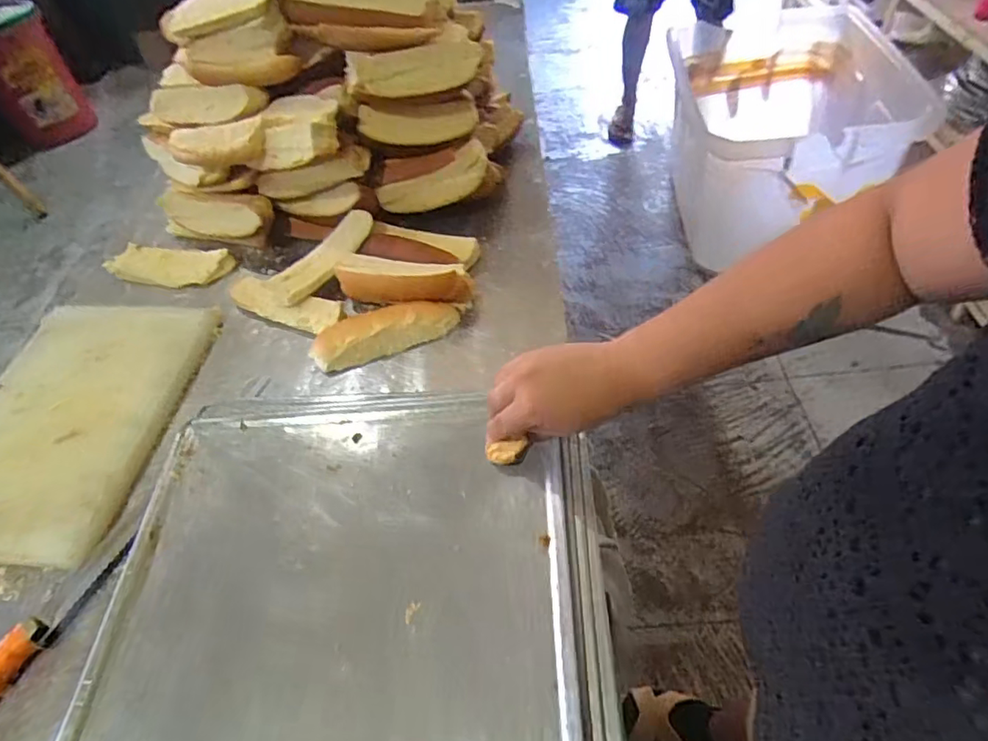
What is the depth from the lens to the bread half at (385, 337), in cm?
61.7
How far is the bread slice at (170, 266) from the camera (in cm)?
72.7
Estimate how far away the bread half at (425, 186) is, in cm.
71.5
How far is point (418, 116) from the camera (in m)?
0.669
